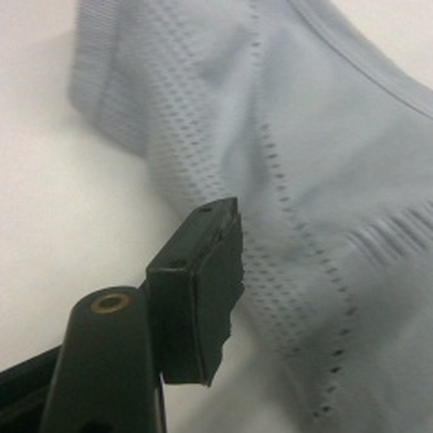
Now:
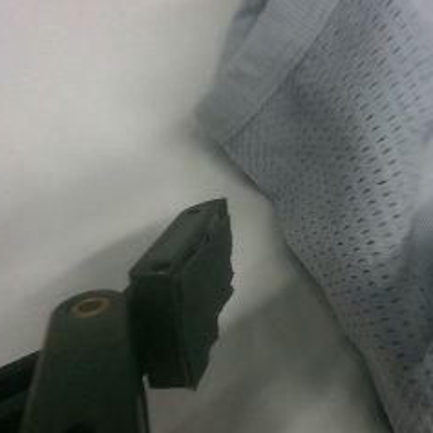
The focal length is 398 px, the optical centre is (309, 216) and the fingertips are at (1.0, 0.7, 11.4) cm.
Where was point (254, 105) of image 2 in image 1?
[99, 84]
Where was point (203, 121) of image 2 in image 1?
[75, 107]
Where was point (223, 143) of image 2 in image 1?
[95, 121]
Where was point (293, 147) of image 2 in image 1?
[136, 109]
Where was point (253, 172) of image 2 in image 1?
[121, 138]
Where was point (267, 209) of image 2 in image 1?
[145, 167]
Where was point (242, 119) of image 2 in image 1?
[96, 98]
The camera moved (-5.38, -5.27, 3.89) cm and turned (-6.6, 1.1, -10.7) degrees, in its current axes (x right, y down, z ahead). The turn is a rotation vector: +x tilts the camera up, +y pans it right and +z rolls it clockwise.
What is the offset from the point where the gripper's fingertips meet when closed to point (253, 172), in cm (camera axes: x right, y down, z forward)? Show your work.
Match in image 1: (121, 138)
Lens distortion: small
Without the rotation = (121, 138) rotated by (6.6, -1.1, 10.7) degrees = (128, 52)
Parallax in x = 128 - 253 = -125 px
Pixels from centre = 128 - 309 = -181 px
Depth = (focal length · move right - pixels from centre · move ahead) / parallax = (398 · (-5.38) - (-181) · 3.89) / (-125) = (-2141.24 - (-704.09)) / (-125) = -1437.15 / (-125) = 11.5 cm
Right of the camera = (x - centre x) · depth / focal length = (253 - 309) · 11.5 / 398 = -1.6 cm
Down from the camera = (y - centre y) · depth / focal length = (172 - 216) · 11.5 / 398 = -1.3 cm
From the fingertips = (right, down, depth) - fingertips = (-1.6, -1.3, 11.5) - (1.0, 0.7, 11.4) = (-2.6, -2.0, 0.1) cm
Is that point where the fingertips would close? no
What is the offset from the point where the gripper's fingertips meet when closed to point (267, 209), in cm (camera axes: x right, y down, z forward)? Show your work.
Match in image 1: (145, 167)
Lens distortion: small
Without the rotation = (145, 167) rotated by (6.6, -1.1, 10.7) degrees = (148, 88)
Parallax in y = 88 - 209 = -121 px
Pixels from centre = 88 - 216 = -128 px
Depth = (focal length · move down - pixels from centre · move ahead) / parallax = (398 · (-5.27) - (-128) · 3.89) / (-121) = (-2097.46 - (-497.92)) / (-121) = -1599.54 / (-121) = 13.2 cm
Right of the camera = (x - centre x) · depth / focal length = (267 - 309) · 13.2 / 398 = -1.4 cm
Down from the camera = (y - centre y) · depth / focal length = (209 - 216) · 13.2 / 398 = -0.2 cm
From the fingertips = (right, down, depth) - fingertips = (-1.4, -0.2, 13.2) - (1.0, 0.7, 11.4) = (-2.4, -0.9, 1.8) cm
Is that point where the fingertips would close? no
